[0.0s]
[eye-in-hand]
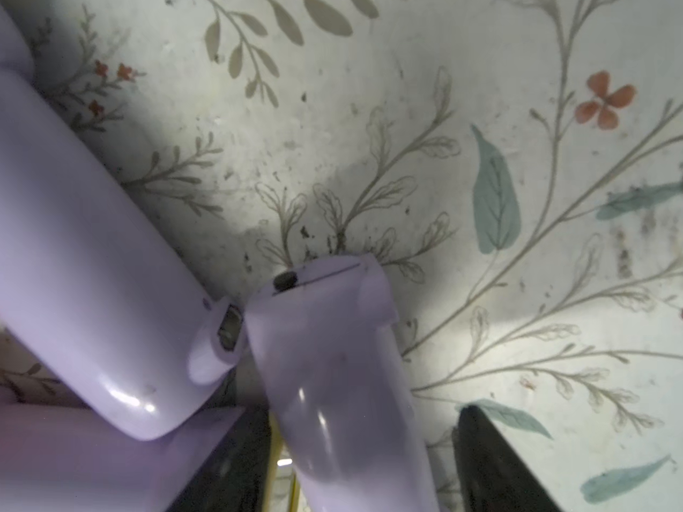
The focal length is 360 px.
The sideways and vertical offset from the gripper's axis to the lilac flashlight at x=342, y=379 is 0.7 centimeters to the left and 1.8 centimeters up.
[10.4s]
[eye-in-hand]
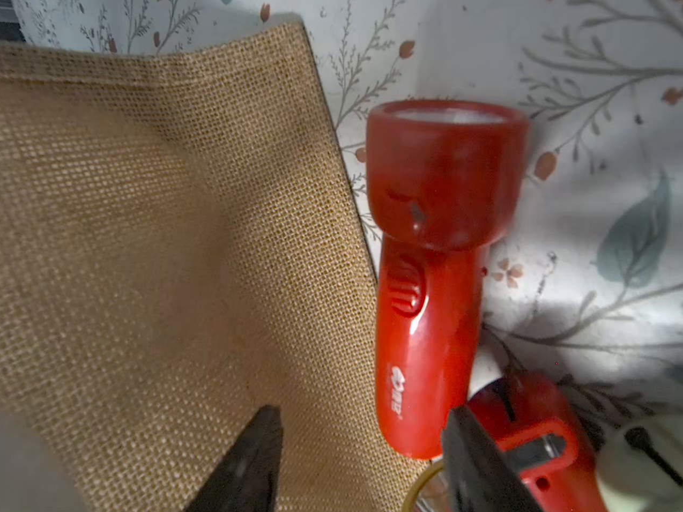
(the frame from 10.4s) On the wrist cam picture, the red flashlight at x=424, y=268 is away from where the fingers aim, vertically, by 2.8 centimeters up.
